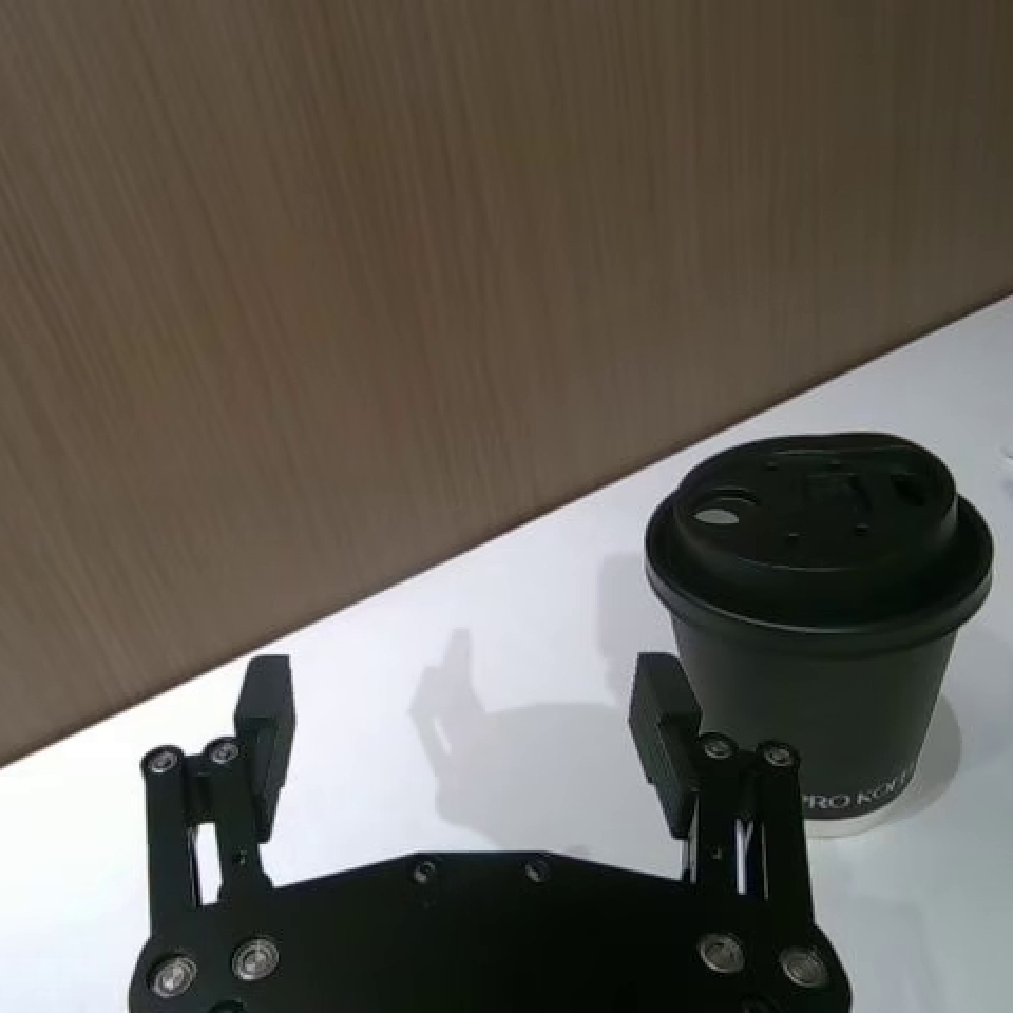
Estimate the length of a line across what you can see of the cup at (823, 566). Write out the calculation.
Real size ≈ 11.0 cm
Edges: (775, 439), (906, 786)
Size in the image = √((906 - 775)² + (786 - 439)²) = 371 px
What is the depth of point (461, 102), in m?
0.346
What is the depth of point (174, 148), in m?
0.304
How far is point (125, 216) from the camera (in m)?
0.305
